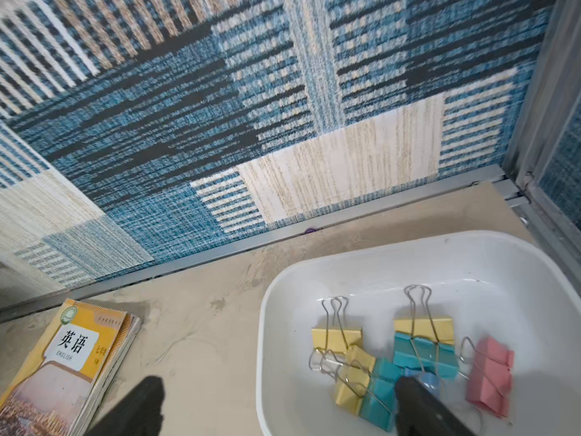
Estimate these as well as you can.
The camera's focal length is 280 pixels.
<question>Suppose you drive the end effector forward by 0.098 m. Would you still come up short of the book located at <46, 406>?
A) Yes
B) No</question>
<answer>A) Yes</answer>
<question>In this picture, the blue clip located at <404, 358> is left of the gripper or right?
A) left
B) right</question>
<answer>B) right</answer>
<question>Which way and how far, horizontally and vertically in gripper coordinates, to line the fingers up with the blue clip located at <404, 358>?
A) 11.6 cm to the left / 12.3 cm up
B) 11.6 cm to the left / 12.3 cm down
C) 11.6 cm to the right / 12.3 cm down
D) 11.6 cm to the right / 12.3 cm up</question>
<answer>C) 11.6 cm to the right / 12.3 cm down</answer>
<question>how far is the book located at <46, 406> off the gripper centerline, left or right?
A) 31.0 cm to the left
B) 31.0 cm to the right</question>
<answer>A) 31.0 cm to the left</answer>
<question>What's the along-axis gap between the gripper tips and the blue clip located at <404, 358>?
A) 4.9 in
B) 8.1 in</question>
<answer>A) 4.9 in</answer>
